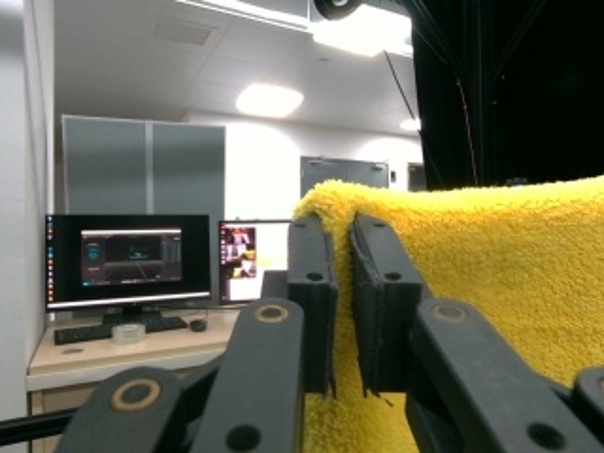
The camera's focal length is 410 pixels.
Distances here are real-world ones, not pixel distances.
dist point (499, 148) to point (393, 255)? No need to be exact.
153 cm.
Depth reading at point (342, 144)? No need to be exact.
544 cm.
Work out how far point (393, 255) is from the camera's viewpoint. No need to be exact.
8 cm.
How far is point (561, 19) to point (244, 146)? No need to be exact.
384 cm.
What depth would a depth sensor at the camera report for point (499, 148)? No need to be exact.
143 cm.
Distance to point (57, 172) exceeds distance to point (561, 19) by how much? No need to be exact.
56 cm.
